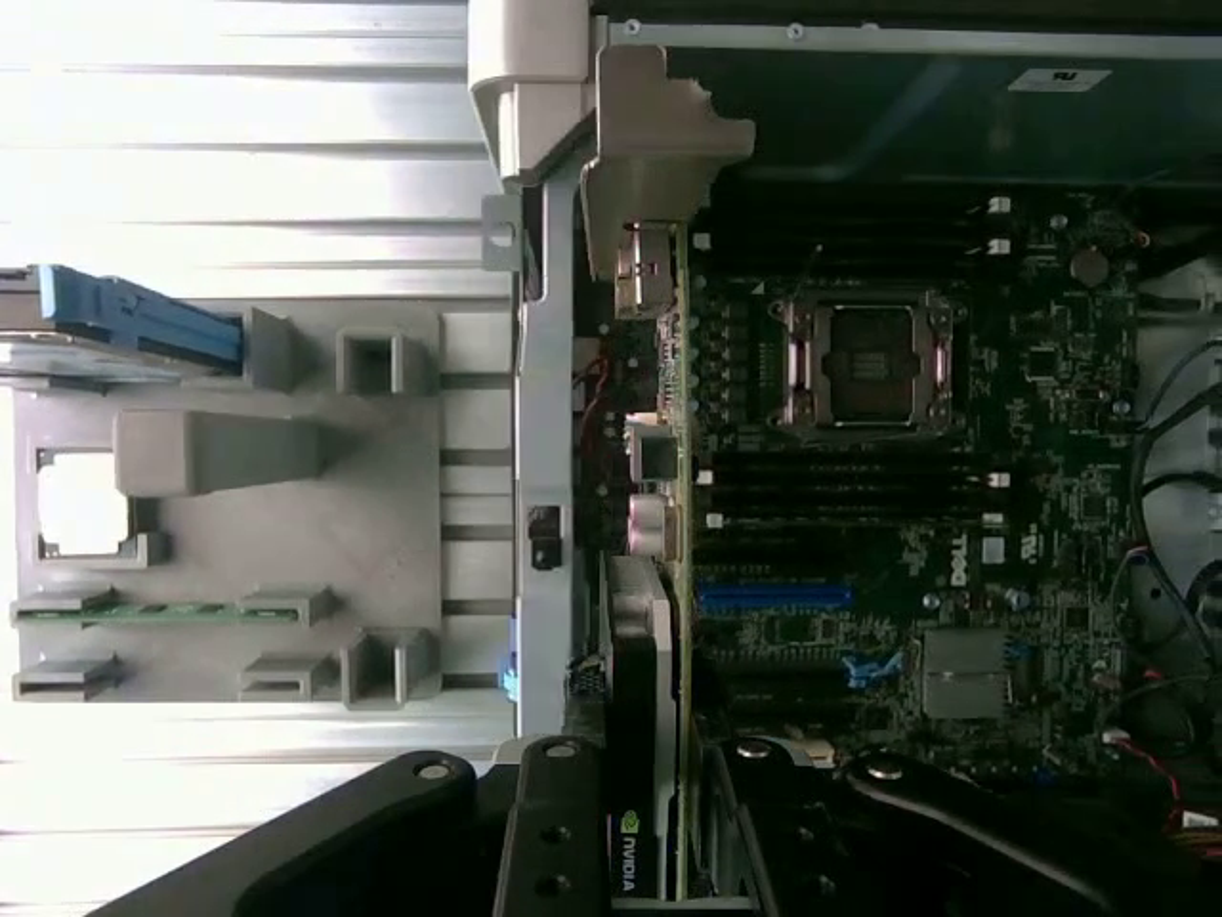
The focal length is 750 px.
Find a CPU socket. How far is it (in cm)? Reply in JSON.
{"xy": [867, 352], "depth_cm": 37.8}
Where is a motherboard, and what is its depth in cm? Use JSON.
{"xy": [902, 488], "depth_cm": 38.1}
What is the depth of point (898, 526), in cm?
38.3
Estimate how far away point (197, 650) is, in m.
0.389
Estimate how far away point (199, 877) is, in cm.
7.6
